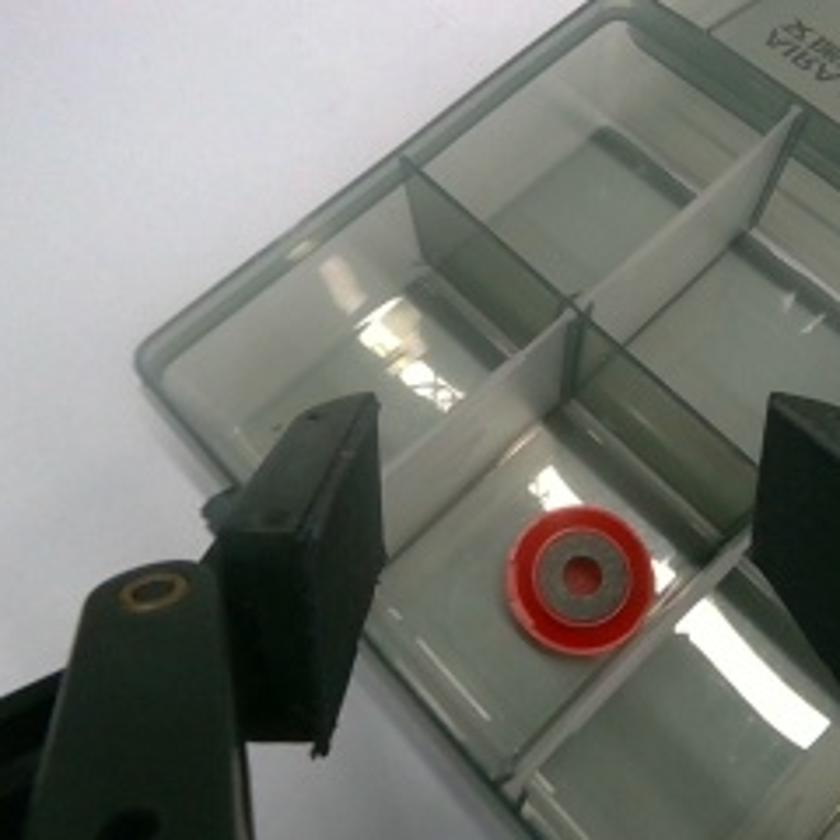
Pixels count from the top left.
Q1. Verify: width of the red disc > 1 centimetre?
A1. yes

